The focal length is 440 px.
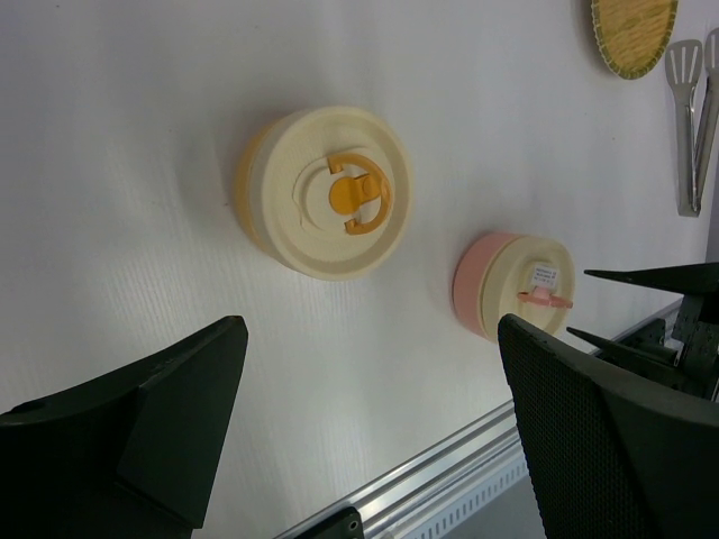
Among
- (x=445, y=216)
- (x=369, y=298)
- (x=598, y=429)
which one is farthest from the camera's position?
(x=445, y=216)

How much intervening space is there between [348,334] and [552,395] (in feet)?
0.970

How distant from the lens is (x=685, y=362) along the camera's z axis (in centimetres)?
31.4

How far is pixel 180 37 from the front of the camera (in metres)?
0.277

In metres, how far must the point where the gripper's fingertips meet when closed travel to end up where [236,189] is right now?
0.193

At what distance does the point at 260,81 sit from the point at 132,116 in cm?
8.9

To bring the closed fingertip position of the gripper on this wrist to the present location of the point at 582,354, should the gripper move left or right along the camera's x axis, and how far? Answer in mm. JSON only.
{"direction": "right", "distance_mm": 52}

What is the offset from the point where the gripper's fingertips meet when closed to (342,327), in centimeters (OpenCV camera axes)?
(-2.1, 3.1, 23.9)

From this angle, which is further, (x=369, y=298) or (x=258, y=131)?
(x=369, y=298)

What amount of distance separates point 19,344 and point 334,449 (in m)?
0.264

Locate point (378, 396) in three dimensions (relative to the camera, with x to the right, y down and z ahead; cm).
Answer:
(1.2, 12.3, 42.7)

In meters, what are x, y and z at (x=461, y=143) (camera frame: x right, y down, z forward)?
(0.092, -0.122, 0.420)

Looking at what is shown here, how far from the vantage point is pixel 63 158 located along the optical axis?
0.257m

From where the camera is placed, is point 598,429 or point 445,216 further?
point 445,216

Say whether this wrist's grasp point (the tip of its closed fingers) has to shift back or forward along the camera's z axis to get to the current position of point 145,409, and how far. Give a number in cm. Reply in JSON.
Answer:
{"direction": "back", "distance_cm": 6.3}

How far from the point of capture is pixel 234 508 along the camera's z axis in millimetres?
365

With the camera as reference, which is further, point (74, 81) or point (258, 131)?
point (258, 131)

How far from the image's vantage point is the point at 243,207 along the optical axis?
292 mm

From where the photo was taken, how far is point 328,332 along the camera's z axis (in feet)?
1.253

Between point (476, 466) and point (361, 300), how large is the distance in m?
0.292

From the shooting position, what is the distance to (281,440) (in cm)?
37.8

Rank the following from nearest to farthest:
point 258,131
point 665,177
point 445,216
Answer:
point 258,131 < point 445,216 < point 665,177

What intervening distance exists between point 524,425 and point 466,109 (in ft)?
1.167

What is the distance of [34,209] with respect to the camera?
254mm

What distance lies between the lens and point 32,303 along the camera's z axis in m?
0.262

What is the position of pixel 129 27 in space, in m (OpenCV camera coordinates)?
(-0.142, -0.146, 0.262)

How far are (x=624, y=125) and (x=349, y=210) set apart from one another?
1.525ft
